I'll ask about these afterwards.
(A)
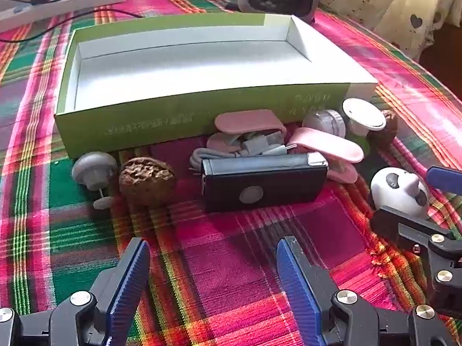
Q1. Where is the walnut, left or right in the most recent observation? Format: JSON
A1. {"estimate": "left"}

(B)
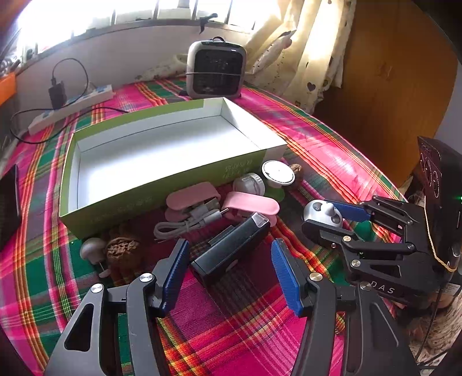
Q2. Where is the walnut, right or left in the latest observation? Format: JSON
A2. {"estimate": "left"}

